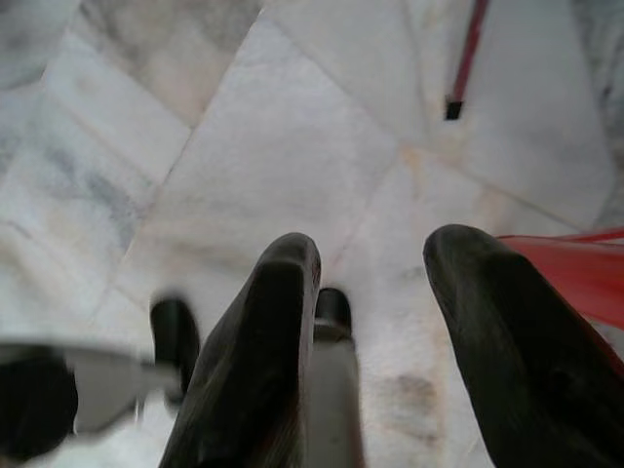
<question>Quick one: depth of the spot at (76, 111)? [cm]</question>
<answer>70.1 centimeters.</answer>
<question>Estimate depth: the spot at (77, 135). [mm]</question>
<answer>699 millimeters.</answer>
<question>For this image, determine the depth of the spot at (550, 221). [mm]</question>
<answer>609 millimeters.</answer>
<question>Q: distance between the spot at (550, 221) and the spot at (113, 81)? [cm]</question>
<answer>76.4 centimeters.</answer>
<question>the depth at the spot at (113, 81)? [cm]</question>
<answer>69.5 centimeters.</answer>
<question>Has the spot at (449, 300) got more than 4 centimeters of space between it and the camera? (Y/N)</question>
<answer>Y.</answer>
